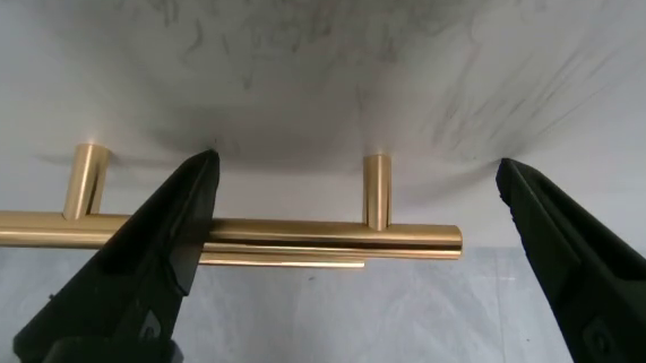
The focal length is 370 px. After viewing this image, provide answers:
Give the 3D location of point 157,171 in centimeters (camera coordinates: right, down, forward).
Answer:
(-6.9, -0.4, 15.8)

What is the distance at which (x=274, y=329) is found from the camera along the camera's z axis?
1.649 ft

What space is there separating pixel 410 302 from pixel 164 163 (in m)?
0.449

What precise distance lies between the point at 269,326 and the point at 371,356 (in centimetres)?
14.5

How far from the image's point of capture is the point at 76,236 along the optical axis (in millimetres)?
129

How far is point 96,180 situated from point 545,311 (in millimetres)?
593

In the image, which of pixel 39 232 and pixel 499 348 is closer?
pixel 39 232

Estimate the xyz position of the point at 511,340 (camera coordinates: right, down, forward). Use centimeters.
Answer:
(26.8, 22.7, 51.9)

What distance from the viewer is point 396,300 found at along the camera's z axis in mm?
519

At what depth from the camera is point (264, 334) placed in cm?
50.0

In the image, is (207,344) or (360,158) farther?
(207,344)

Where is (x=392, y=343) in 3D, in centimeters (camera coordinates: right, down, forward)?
(9.5, 22.3, 50.9)

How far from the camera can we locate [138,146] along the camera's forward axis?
13.8 cm

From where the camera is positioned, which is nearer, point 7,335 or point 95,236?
point 95,236

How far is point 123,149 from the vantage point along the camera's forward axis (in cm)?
14.1

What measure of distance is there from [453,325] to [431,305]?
4.0 cm

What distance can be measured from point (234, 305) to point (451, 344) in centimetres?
30.4

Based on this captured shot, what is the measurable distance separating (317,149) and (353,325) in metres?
0.431

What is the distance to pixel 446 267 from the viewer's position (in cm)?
53.4

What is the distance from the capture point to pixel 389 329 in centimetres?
51.2

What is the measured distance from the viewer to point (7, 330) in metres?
0.483
